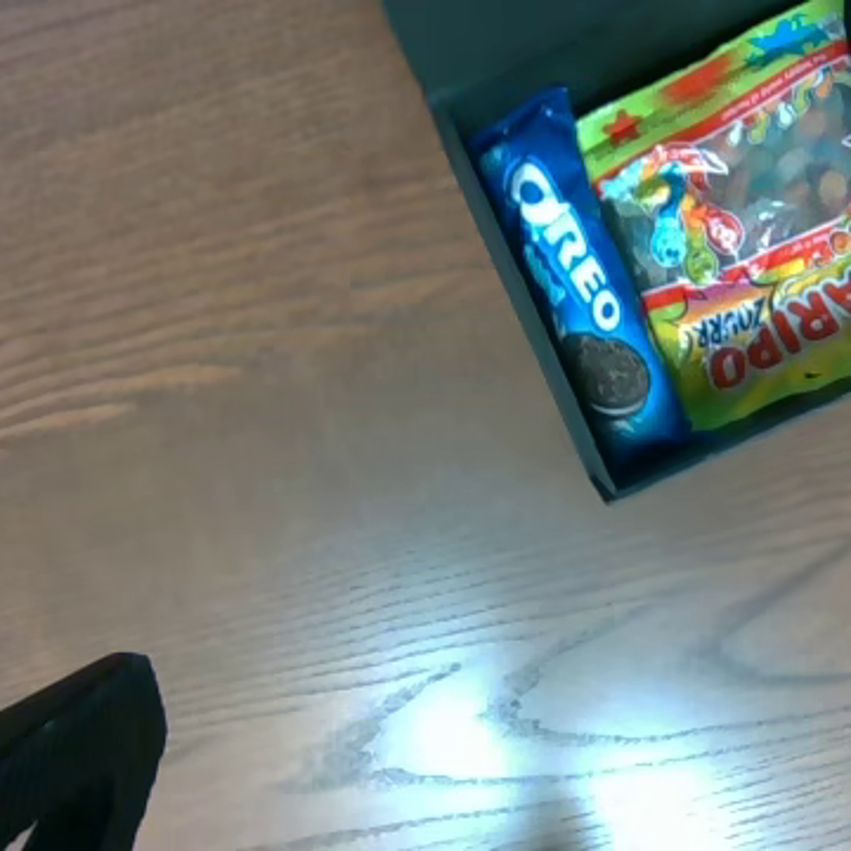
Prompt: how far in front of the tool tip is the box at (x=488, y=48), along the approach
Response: around 10.9in

